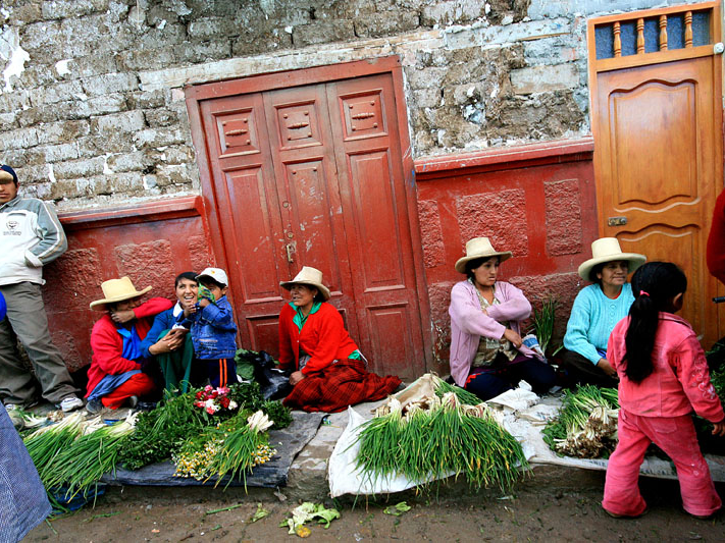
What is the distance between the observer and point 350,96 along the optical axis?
409 cm

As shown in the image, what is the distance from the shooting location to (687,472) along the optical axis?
238cm

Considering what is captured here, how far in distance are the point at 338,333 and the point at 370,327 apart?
47 centimetres

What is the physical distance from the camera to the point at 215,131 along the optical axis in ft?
13.9

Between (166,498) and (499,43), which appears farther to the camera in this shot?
(499,43)

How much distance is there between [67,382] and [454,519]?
3396mm

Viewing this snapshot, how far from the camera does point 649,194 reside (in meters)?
3.99

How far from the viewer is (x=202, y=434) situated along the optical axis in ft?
10.3

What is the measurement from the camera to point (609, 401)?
3.04 meters

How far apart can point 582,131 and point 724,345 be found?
5.93ft

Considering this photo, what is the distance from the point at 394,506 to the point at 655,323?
5.45ft

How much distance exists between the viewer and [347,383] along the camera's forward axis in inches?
149

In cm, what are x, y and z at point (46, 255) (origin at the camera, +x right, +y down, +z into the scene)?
(-261, -13, 402)

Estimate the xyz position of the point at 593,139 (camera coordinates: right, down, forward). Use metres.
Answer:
(1.79, -1.03, 3.92)

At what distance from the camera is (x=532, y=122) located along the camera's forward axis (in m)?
3.96

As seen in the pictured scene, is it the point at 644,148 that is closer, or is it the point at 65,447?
the point at 65,447

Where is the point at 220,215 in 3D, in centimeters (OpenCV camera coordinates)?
(-125, -49, 433)

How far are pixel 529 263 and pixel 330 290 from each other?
5.49 feet

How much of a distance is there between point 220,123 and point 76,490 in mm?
2934

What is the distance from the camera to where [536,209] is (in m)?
3.98
